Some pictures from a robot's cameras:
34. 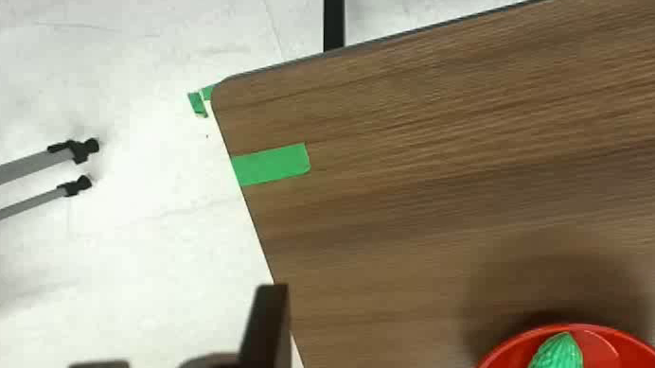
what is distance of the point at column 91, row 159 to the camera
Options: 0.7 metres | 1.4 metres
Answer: 1.4 metres
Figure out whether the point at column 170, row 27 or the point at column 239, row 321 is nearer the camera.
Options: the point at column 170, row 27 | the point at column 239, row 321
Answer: the point at column 170, row 27
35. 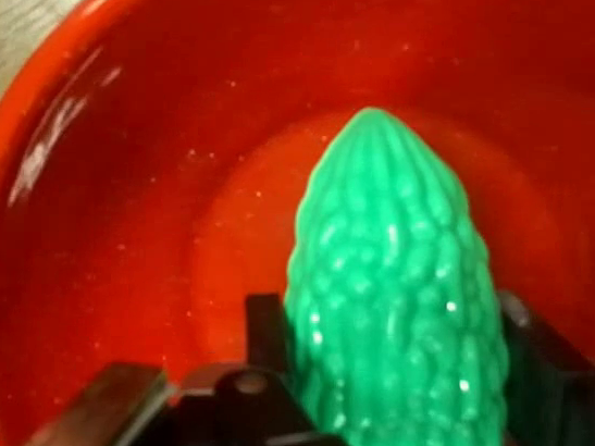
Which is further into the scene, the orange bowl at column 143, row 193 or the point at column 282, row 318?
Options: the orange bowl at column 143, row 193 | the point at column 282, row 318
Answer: the orange bowl at column 143, row 193
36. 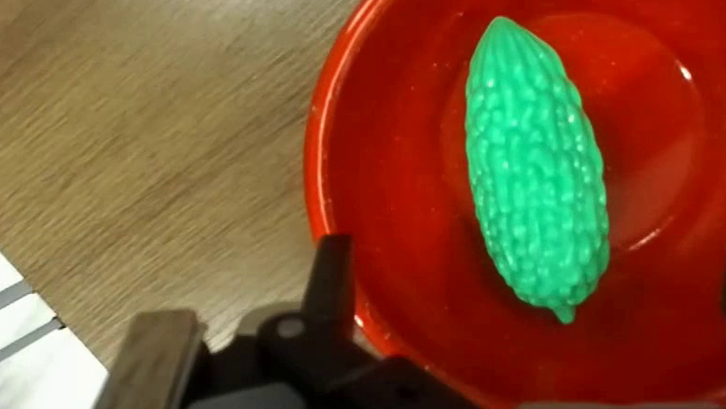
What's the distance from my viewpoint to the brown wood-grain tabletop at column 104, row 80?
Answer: 0.3 metres
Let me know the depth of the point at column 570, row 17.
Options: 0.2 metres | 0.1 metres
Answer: 0.2 metres
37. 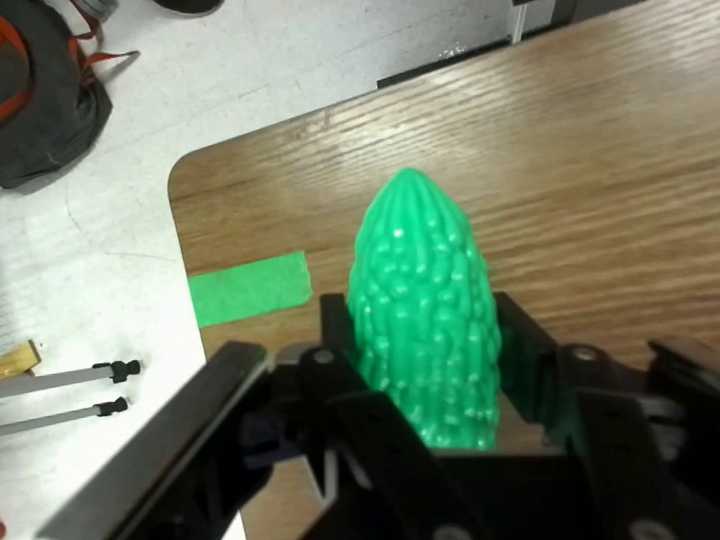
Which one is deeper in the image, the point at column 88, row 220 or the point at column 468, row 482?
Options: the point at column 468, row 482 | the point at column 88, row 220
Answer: the point at column 88, row 220
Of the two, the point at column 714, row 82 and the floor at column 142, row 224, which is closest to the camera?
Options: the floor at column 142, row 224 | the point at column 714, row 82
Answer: the point at column 714, row 82
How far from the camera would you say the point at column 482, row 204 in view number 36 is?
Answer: 0.2 metres
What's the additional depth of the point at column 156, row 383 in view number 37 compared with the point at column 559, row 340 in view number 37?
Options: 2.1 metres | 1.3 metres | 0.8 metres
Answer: 0.8 metres
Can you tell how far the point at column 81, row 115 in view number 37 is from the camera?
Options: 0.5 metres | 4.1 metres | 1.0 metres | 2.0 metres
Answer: 1.0 metres
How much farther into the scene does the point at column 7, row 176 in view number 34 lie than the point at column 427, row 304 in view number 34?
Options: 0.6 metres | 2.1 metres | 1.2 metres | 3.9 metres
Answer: 0.6 metres
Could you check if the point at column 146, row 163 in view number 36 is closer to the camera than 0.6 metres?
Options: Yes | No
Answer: Yes
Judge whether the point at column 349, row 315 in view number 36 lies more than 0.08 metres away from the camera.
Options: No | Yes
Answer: Yes
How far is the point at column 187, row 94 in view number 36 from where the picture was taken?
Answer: 0.3 metres
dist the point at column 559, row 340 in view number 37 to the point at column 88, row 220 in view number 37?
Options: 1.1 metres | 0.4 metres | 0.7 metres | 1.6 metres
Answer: 1.1 metres
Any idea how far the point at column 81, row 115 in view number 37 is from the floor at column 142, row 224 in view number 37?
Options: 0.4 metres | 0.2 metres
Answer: 0.2 metres
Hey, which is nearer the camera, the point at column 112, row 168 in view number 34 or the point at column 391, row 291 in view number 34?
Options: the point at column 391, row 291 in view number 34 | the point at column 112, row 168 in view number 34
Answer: the point at column 391, row 291 in view number 34
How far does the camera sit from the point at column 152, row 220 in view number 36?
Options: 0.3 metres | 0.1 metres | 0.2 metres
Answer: 0.3 metres
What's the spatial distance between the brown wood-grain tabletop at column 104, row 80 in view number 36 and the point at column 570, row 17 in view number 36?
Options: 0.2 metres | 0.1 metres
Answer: 0.2 metres
